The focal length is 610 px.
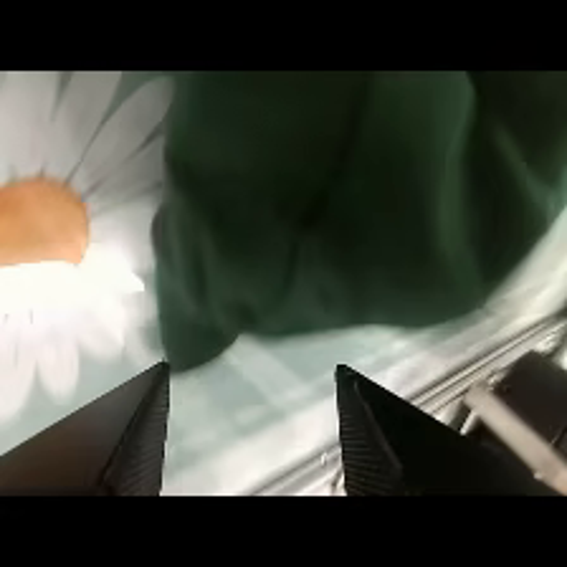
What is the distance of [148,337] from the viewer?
0.755ft

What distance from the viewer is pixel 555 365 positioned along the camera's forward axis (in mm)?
628

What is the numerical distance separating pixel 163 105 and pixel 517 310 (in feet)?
1.602

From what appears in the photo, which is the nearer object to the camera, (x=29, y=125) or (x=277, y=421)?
(x=29, y=125)

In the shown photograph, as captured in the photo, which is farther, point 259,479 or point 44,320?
point 259,479

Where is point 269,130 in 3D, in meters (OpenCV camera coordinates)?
(0.002, -0.058, 0.218)

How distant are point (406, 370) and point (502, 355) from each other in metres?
0.216

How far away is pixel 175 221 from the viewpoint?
21.1 centimetres

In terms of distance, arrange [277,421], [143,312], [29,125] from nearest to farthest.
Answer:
[29,125]
[143,312]
[277,421]

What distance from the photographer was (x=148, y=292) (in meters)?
0.218

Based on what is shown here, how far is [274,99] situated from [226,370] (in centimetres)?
12.8

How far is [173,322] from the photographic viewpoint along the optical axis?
236 mm

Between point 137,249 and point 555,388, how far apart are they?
526 millimetres

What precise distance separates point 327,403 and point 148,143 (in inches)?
9.43

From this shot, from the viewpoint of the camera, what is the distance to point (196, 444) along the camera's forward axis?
29.6 centimetres

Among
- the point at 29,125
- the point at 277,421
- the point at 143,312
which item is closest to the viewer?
the point at 29,125

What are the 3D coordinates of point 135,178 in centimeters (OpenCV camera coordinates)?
(-4.0, -3.6, 18.9)

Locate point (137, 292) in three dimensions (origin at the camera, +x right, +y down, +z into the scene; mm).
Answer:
(-45, 0, 215)

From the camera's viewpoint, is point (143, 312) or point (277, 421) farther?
point (277, 421)

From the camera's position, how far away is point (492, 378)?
2.016ft

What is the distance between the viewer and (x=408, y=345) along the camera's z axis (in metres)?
0.430

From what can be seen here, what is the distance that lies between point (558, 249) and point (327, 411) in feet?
1.063

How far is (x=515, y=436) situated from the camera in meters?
0.549
